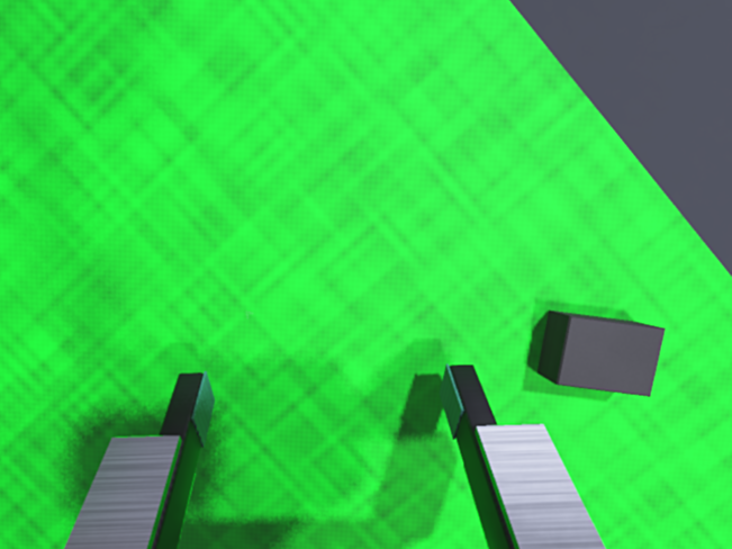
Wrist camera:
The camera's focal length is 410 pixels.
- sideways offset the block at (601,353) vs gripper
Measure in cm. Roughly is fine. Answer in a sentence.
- The sideways correction needed to align the end effector with the block at (601,353) is 9 centimetres to the right.
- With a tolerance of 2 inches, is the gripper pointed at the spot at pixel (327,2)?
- No
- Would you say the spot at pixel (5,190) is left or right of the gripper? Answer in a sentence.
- Compared with the jaws, the spot at pixel (5,190) is off to the left.
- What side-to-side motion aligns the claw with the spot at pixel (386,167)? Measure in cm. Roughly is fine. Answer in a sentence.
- The lateral move that lines the hand up with the spot at pixel (386,167) is 2 centimetres to the right.
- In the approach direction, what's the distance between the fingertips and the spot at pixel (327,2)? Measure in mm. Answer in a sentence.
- Projected onto the approach axis, the distance from the fingertips to the spot at pixel (327,2) comes to 82 millimetres.
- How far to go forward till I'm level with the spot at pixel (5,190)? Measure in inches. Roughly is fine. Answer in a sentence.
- Projected onto the approach axis, the distance from the fingertips to the spot at pixel (5,190) comes to 2 inches.
